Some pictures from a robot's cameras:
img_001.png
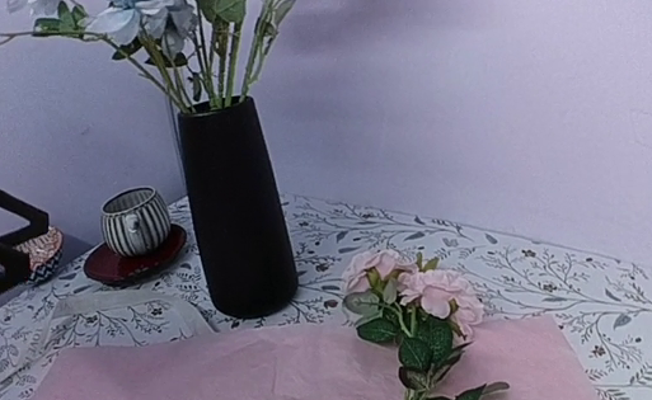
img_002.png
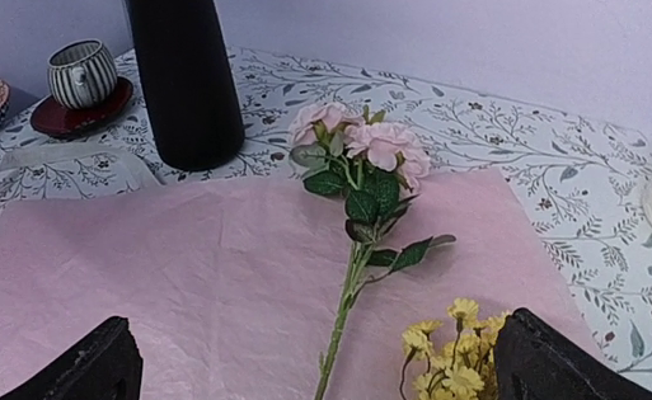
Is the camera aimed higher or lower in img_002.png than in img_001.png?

Lower

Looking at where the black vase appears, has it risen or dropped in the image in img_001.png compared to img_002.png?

Dropped

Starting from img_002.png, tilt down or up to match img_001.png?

Up

